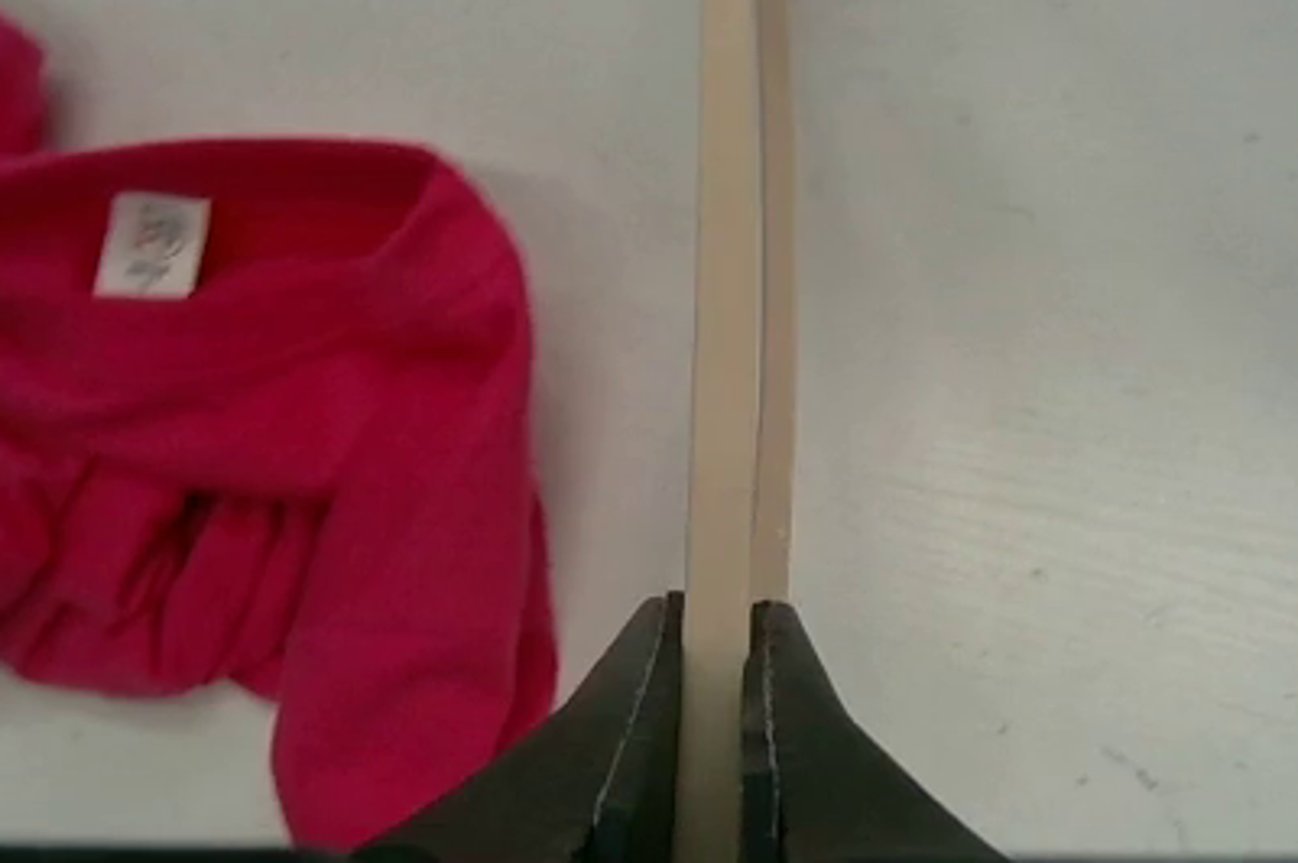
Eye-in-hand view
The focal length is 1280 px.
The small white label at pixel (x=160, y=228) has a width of 0.025 metres.
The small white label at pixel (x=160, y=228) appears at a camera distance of 0.337 metres.
